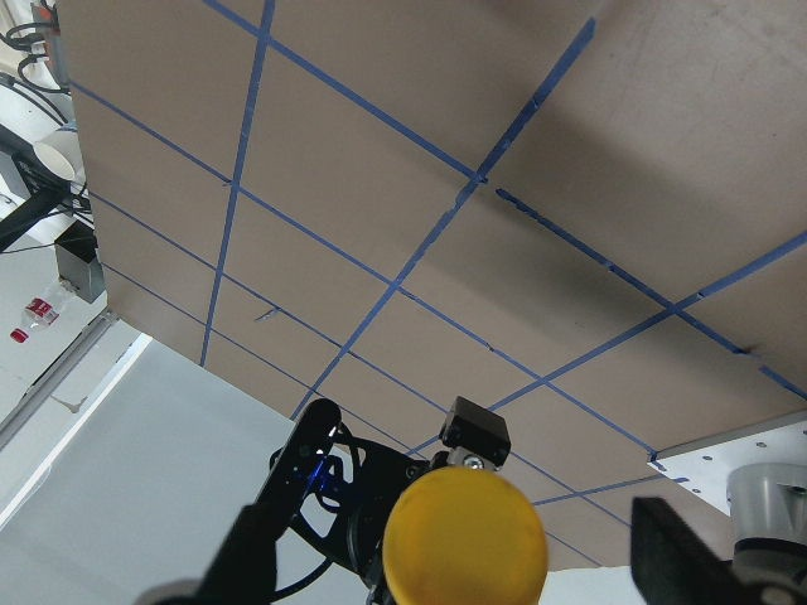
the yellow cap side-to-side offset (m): right by 0.001
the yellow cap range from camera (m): 0.130
